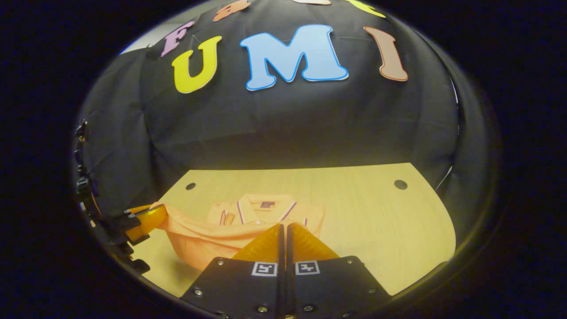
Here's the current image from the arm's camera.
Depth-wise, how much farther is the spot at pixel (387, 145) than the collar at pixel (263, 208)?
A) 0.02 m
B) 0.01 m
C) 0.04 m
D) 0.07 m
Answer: D
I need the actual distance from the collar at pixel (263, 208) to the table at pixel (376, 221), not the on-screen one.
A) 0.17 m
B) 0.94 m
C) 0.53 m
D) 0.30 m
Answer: D
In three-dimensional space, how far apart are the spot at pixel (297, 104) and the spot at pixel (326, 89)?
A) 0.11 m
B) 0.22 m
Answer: A
